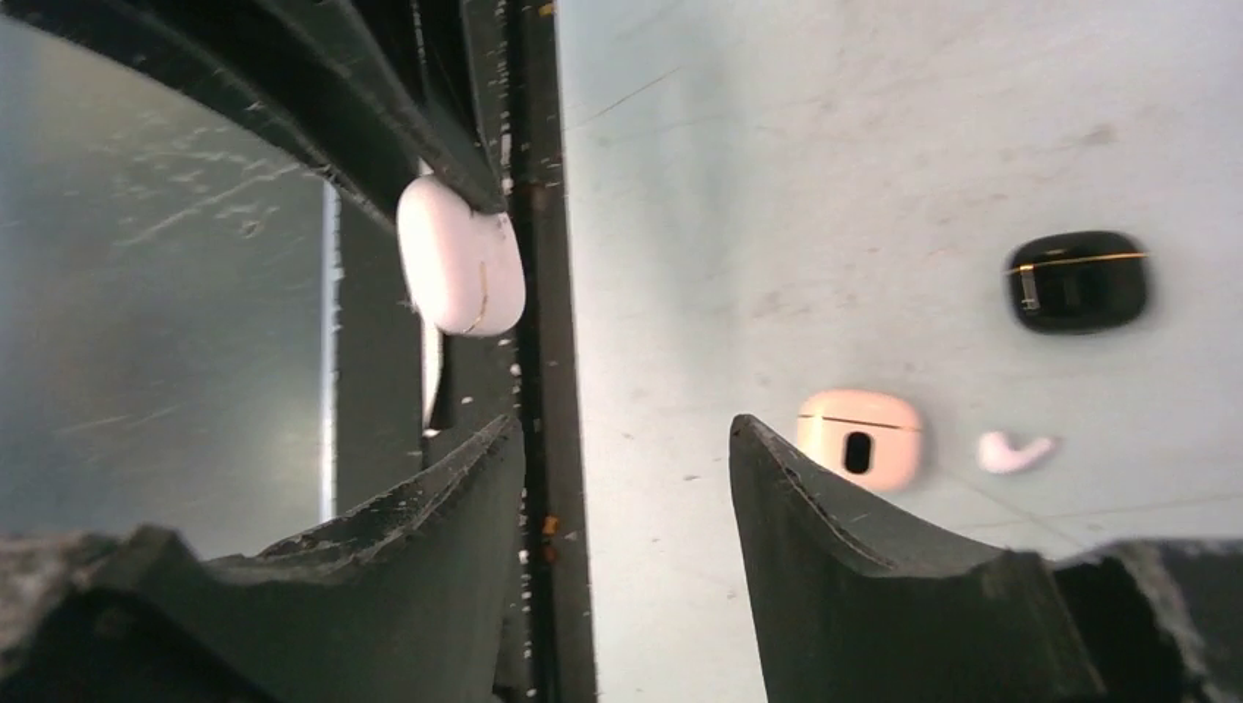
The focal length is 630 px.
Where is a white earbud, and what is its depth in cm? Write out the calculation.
Location: (1003, 460)
Endpoints: (978, 453), (1048, 453)
Span in the image = 1048 − 978 = 70 px
Physical span ≈ 3.2 cm
Distance from the camera = focal length × physical span / span in the image = 630 × 3.2 / 70 = 28.8 cm
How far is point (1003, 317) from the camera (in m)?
0.293
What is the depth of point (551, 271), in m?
0.360
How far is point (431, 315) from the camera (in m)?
0.192
